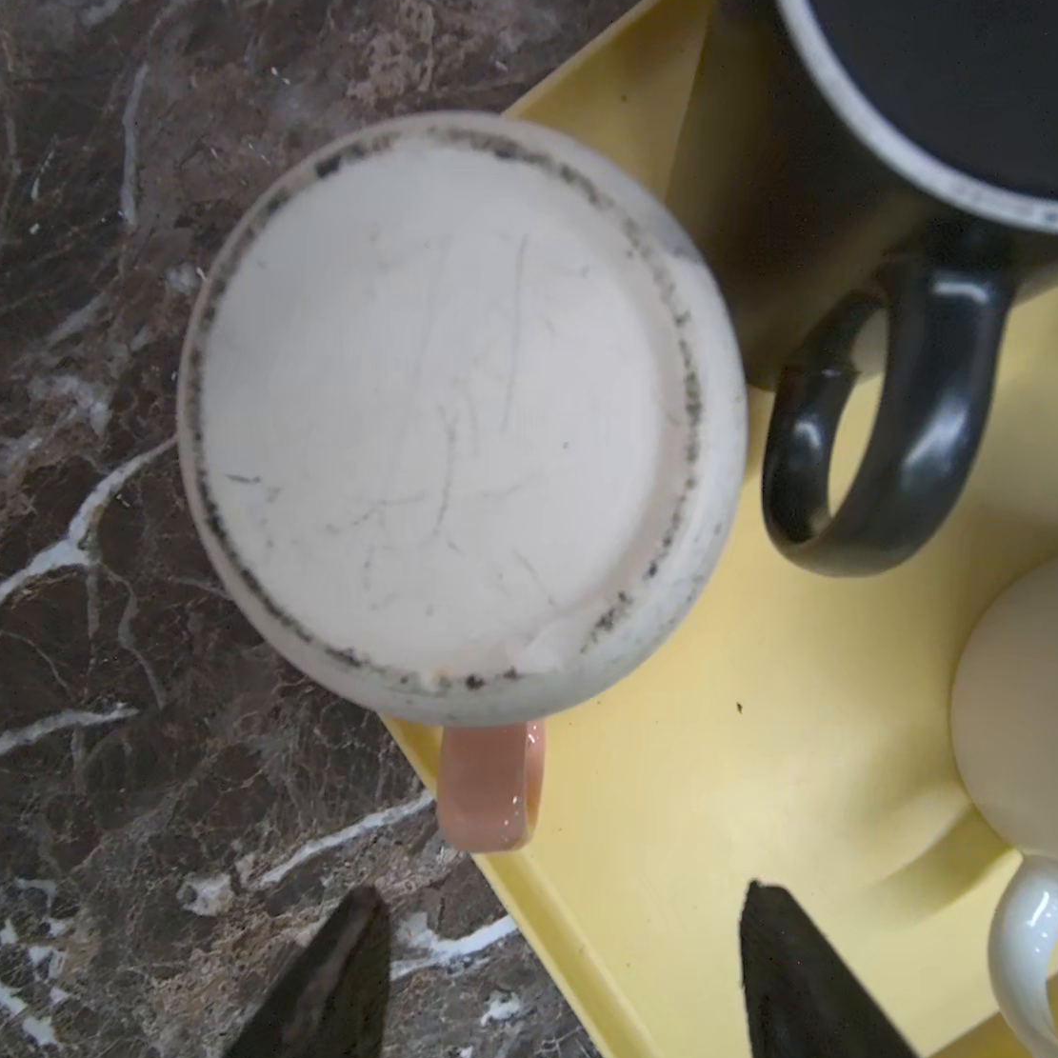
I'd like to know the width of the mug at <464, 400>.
about 7.5 centimeters
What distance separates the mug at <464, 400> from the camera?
about 8.3 centimeters
